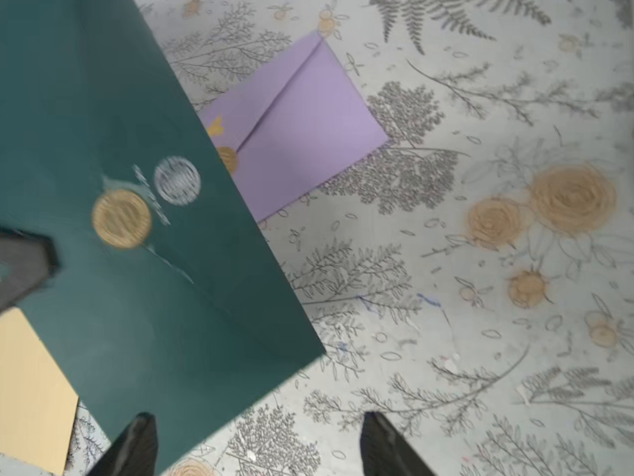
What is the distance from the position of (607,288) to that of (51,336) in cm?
28.1

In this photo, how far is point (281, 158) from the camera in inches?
9.93

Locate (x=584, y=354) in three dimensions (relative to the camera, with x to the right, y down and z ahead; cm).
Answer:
(13.7, 5.7, 20.4)

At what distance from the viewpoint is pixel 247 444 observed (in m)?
0.213

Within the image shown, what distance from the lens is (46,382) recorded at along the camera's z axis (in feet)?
0.789

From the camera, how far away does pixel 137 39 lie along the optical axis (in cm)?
13.8

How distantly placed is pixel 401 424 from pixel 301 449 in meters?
0.062

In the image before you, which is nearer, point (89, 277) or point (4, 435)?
point (89, 277)

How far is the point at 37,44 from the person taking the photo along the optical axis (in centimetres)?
12.6

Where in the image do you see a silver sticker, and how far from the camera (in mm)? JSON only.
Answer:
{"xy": [177, 181], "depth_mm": 144}

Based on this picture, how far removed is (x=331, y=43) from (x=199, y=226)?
19.2 centimetres

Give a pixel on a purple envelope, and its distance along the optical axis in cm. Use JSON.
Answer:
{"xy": [303, 136], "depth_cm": 25.3}

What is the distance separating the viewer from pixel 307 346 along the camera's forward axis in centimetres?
15.9

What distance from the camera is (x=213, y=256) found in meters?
0.148

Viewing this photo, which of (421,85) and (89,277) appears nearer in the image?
(89,277)

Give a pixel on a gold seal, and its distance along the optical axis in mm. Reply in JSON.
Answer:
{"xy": [123, 218], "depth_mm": 137}

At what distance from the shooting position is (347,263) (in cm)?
23.0

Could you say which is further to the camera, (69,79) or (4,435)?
(4,435)

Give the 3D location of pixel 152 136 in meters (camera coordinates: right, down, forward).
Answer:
(-0.074, -0.043, 0.141)

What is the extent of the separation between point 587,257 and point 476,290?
0.058 meters
